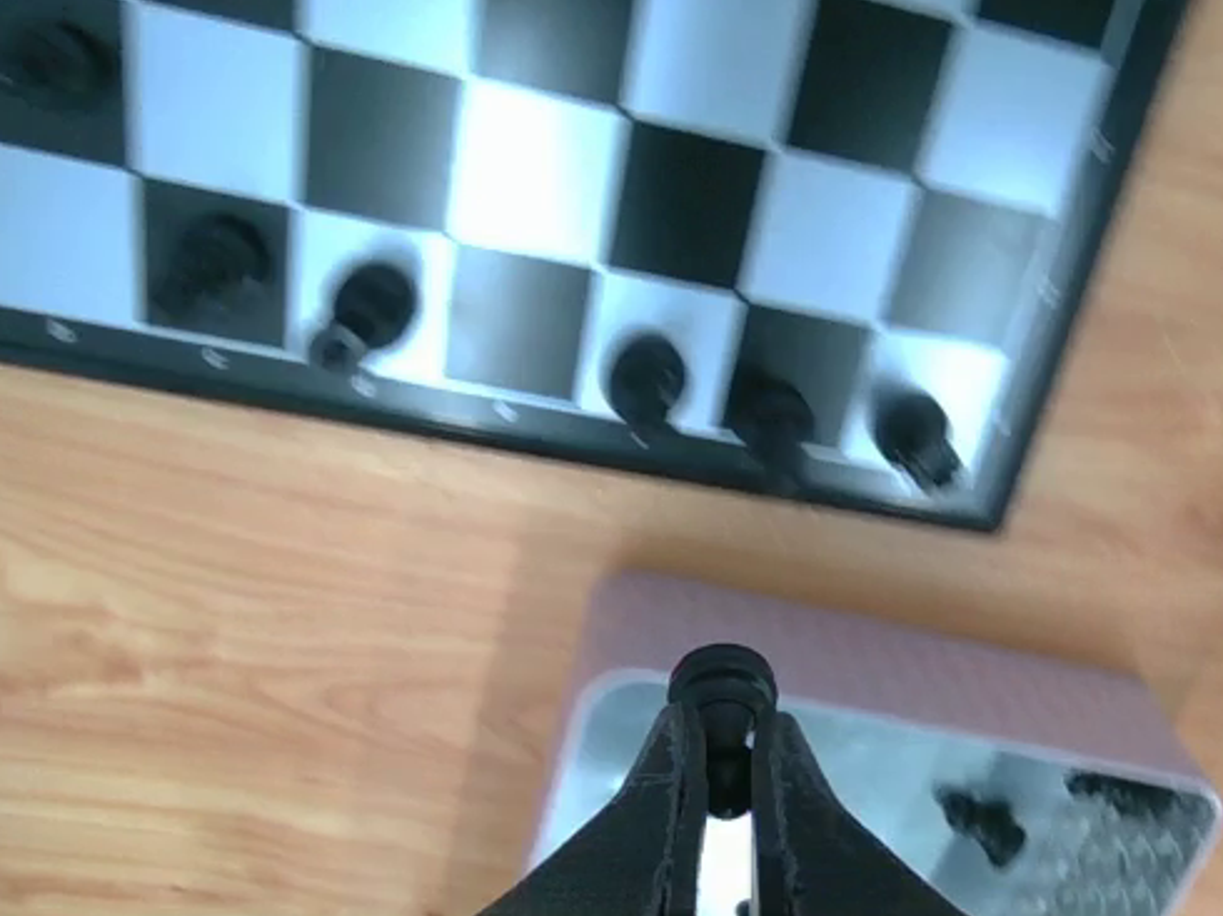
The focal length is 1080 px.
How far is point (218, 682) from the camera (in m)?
0.294
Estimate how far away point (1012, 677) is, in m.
0.295
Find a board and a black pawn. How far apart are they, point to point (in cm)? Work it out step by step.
Board: at (672, 233), depth ≈ 23.0 cm
Black pawn: at (380, 300), depth ≈ 23.0 cm
Gap across the image ≈ 6.4 cm
Depth gap = 23.0 - 23.0 = 0.0 cm
Total distance = √(gap across the image² + depth gap²) = √(6.4² + 0.0²) = 6.4 cm
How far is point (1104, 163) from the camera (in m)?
0.232
